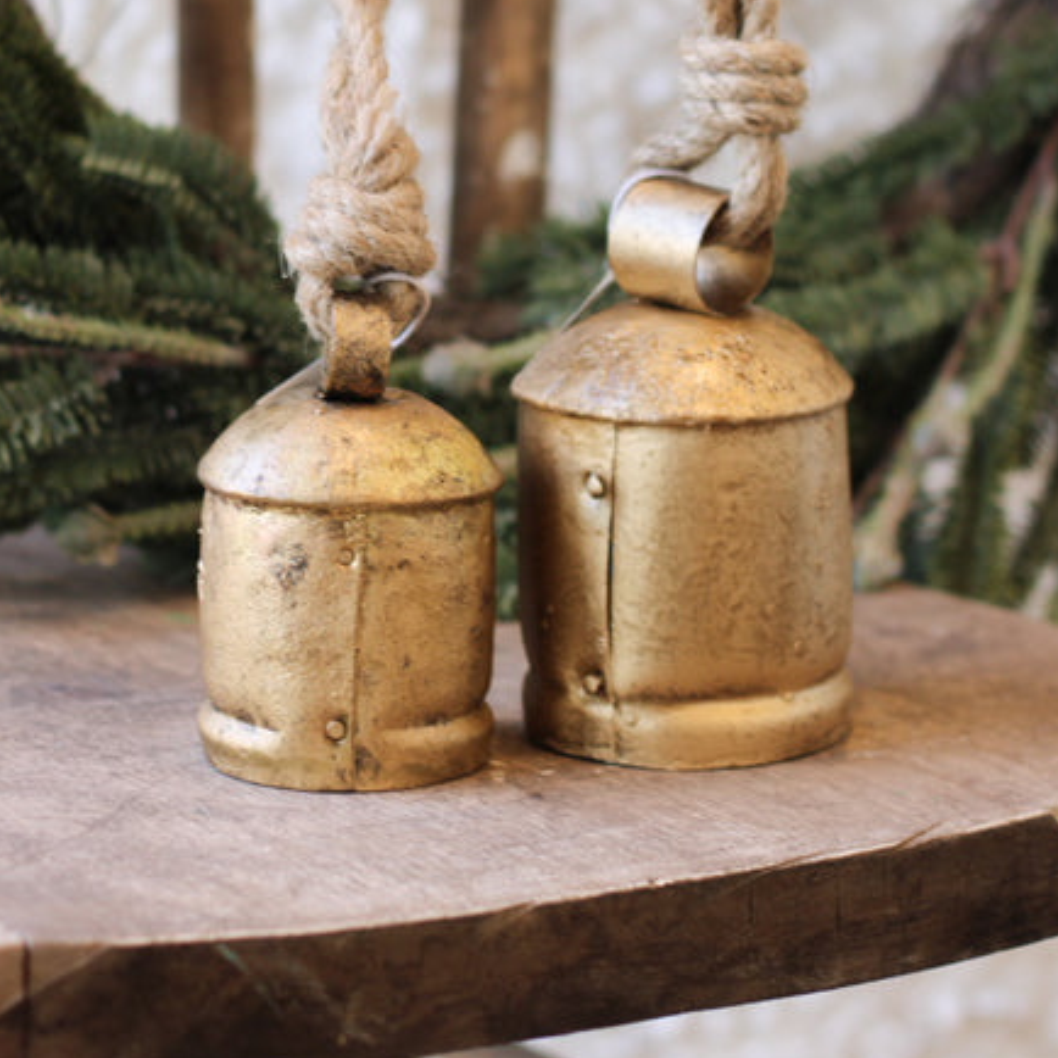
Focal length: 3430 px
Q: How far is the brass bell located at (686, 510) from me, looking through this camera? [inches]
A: about 25.5 inches
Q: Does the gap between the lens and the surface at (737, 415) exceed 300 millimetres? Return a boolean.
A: true
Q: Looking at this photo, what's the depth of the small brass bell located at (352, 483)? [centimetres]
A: about 63.0 centimetres
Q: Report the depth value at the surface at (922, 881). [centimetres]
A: about 61.0 centimetres
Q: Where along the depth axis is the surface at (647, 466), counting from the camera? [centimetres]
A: about 64.9 centimetres
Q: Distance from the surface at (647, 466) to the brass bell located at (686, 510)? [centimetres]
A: about 1.1 centimetres
